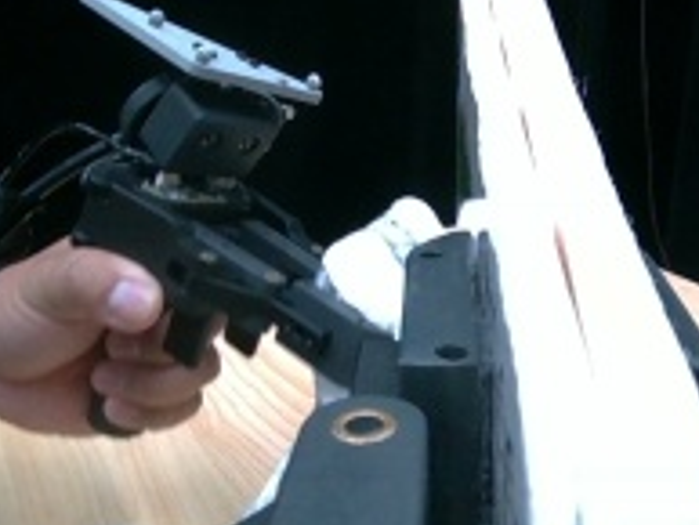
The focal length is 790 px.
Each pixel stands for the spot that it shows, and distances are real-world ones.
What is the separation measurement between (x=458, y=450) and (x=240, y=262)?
0.656 ft

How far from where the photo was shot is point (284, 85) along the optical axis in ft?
0.993

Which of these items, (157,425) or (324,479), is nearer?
(324,479)

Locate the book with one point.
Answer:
(559,258)

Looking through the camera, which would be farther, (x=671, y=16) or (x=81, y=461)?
(x=671, y=16)

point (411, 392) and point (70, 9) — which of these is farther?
point (70, 9)

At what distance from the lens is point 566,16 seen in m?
1.504

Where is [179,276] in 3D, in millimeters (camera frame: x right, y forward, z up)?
(-57, 279, -5)

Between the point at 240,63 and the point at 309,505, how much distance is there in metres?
0.256

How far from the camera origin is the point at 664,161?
1.644 m

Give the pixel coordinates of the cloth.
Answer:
[389,251]

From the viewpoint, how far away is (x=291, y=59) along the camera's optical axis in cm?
133.9

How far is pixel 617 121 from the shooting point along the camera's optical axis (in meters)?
1.577

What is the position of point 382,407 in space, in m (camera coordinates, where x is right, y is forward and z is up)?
(0.003, 0.076, -0.014)

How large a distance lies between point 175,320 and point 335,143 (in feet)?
3.800

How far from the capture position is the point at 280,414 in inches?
18.45

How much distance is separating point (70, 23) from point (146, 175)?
0.965 m

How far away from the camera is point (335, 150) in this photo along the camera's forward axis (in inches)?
56.11

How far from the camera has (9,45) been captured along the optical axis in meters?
1.137
